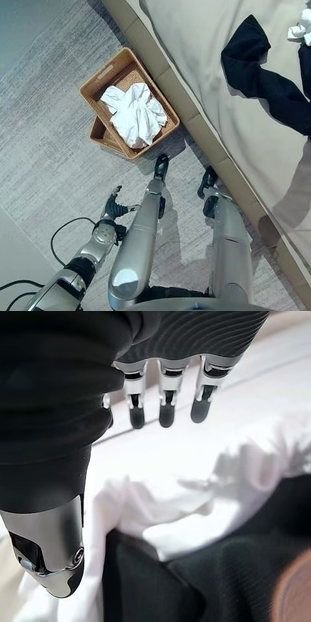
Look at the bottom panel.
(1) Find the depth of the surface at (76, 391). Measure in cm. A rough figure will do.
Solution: 5 centimetres.
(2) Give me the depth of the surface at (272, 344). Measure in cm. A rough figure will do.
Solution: 80 centimetres.
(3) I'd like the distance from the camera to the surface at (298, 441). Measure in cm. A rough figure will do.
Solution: 20 centimetres.
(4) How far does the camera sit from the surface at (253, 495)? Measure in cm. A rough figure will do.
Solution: 18 centimetres.
